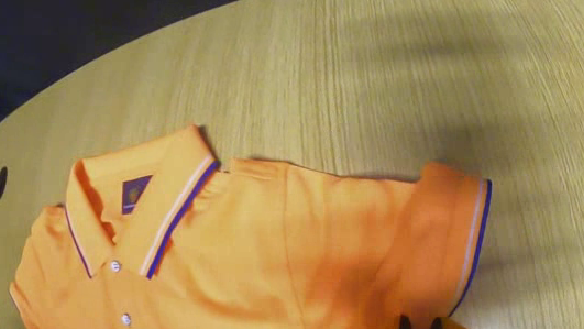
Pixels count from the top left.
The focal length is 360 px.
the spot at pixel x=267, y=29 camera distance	12 in
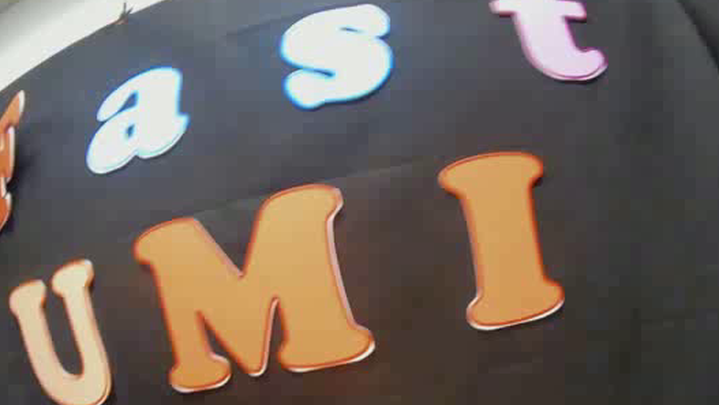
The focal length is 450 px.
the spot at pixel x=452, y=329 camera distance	25 in
